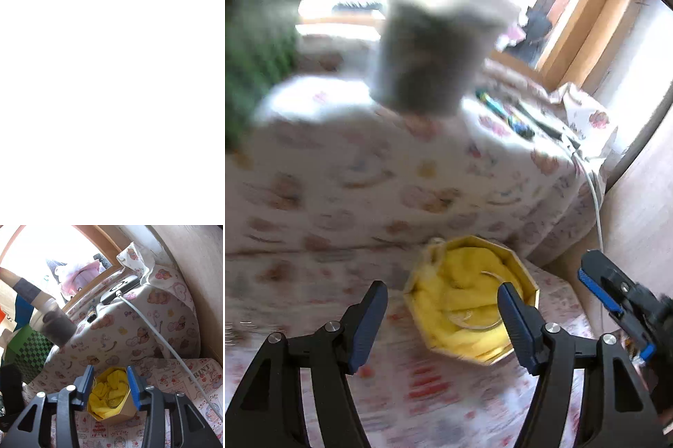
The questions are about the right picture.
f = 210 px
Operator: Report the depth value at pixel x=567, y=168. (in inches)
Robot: 7.9
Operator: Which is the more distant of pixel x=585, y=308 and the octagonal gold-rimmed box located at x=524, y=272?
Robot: pixel x=585, y=308
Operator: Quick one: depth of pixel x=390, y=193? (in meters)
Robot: 0.160
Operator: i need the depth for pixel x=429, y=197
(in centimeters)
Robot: 18.0
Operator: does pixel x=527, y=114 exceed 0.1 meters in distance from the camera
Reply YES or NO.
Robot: YES
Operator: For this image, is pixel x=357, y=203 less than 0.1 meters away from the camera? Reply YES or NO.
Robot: NO
